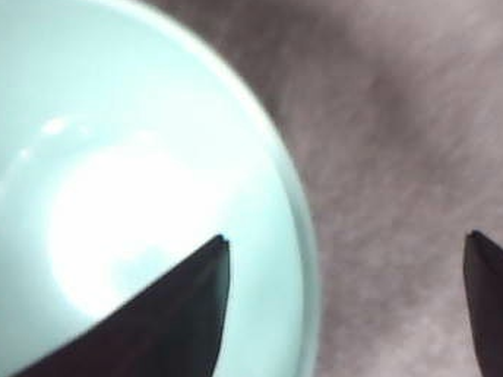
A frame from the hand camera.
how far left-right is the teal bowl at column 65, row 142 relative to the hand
From here, 74mm left.
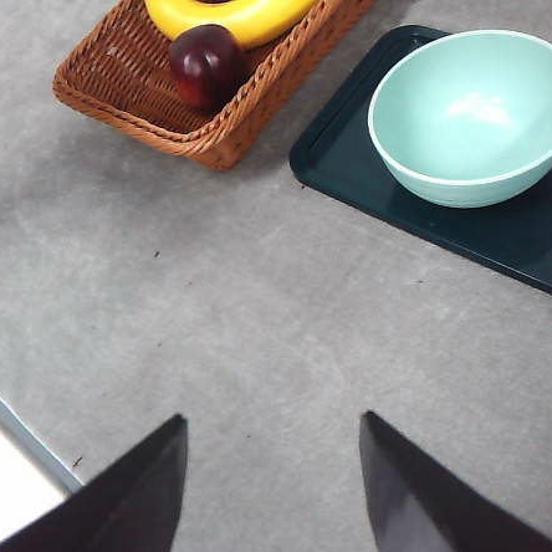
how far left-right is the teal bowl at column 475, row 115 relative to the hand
From here, 140mm right.
